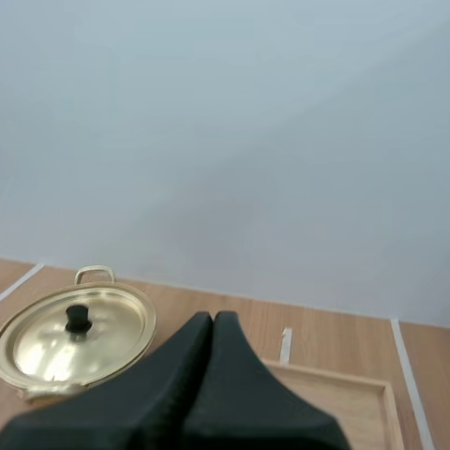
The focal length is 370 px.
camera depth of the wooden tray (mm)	416
